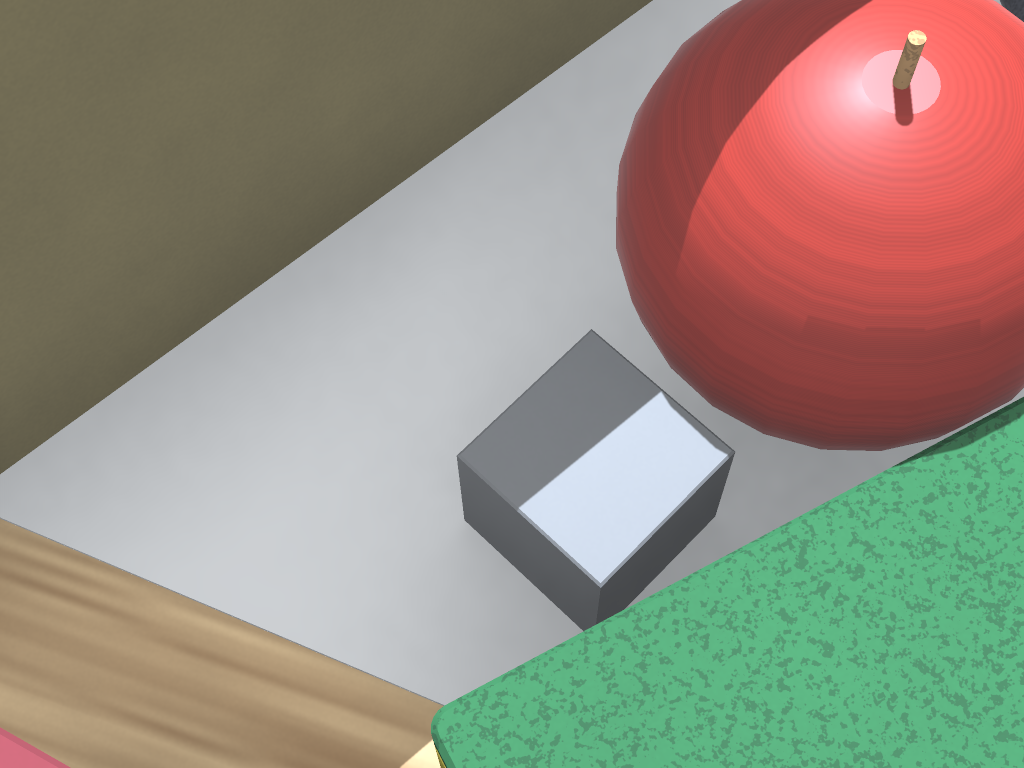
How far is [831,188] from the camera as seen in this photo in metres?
0.218

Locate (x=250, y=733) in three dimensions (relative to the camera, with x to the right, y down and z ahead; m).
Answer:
(-0.043, 0.057, 0.257)

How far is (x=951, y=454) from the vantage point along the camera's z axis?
0.771 feet

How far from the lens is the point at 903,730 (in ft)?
0.715

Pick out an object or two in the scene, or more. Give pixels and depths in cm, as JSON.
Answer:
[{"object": "block", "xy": [592, 481], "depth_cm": 24.1}]

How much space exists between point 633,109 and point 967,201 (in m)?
0.100

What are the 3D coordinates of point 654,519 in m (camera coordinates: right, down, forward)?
(0.022, 0.021, 0.238)

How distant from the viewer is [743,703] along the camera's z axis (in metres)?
0.220

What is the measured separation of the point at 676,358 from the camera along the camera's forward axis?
0.247 m

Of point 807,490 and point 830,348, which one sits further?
point 807,490

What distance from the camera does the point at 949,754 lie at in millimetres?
216

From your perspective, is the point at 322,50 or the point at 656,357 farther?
the point at 656,357

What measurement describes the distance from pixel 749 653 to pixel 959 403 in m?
0.050

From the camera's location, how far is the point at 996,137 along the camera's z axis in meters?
0.220

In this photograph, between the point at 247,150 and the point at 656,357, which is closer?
the point at 247,150

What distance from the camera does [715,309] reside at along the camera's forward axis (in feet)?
0.756

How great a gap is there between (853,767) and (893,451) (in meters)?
0.075

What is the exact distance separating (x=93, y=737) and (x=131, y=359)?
0.216 feet
